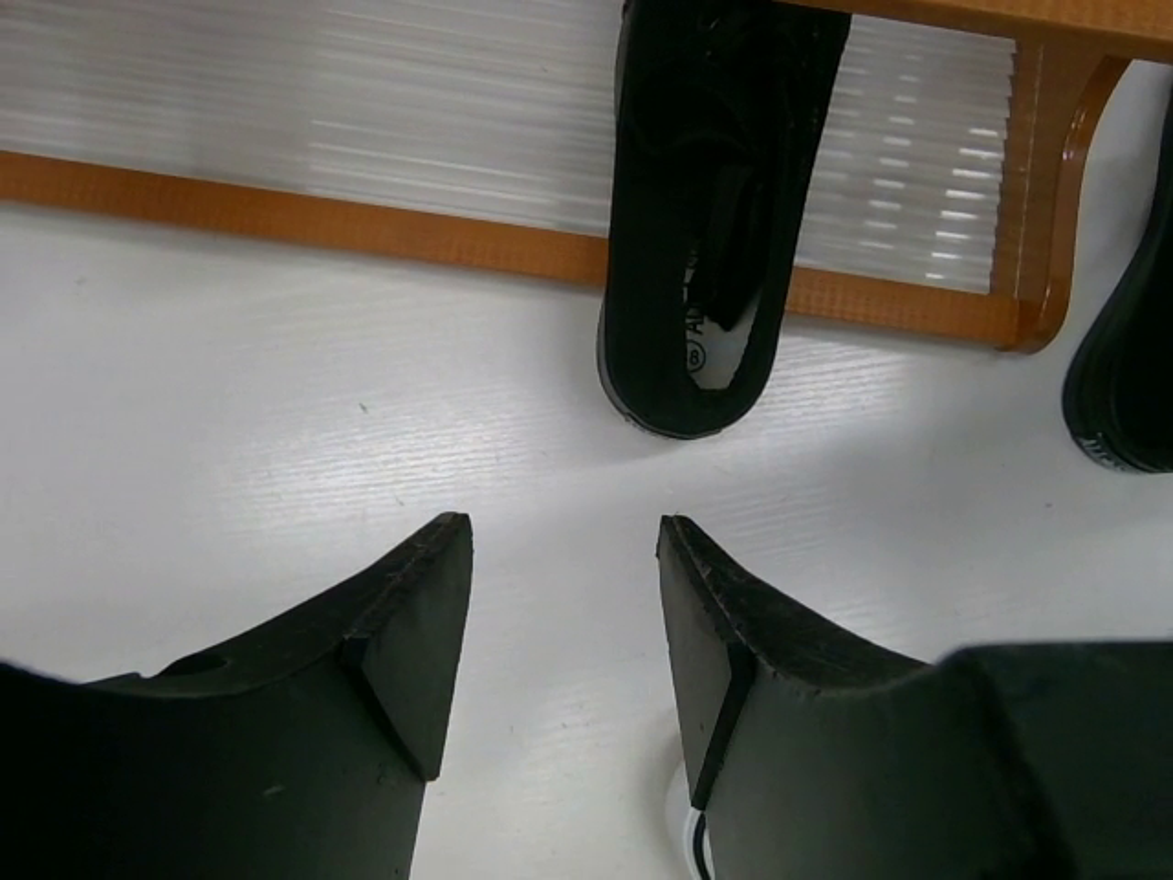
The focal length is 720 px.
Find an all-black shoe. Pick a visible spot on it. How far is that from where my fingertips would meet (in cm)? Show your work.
Where the fingertips would meet: pixel (563, 528), depth ~ 14.9 cm
All-black shoe: pixel (726, 81), depth ~ 23.0 cm
Ahead = object depth - fingertip depth = 23.0 - 14.9 = 8.1 cm
Right of the fingertips ~ 4.9 cm
Down from the fingertips ~ -13.5 cm
Total distance = sqrt(ahead**2 + right**2 + down**2) = sqrt(8.1**2 + 4.9**2 + (-13.5)**2) = 16.5 cm
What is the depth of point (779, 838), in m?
0.07
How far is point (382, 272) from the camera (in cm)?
31.6
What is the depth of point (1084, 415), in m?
0.31
